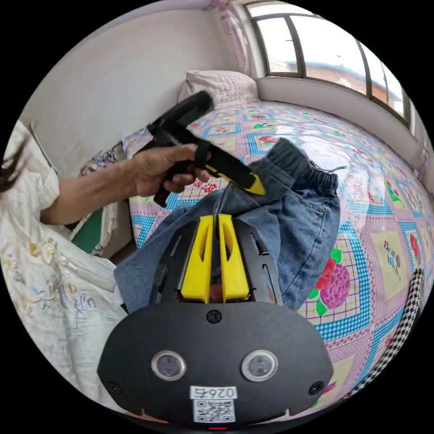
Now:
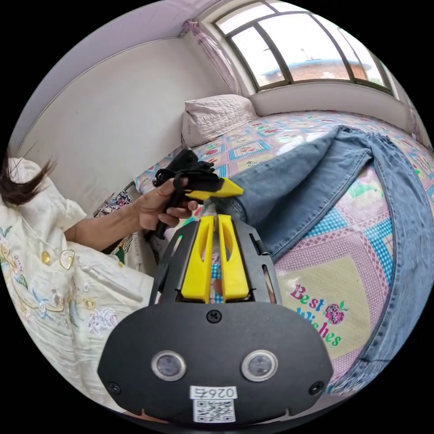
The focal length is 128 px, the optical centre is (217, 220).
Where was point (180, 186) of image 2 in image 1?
moved
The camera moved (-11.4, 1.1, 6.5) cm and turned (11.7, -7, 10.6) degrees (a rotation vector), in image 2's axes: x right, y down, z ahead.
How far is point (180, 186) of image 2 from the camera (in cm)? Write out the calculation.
Same point in image 1: it moved, so can't triangulate
Depth by eye ≈ 18.7 cm
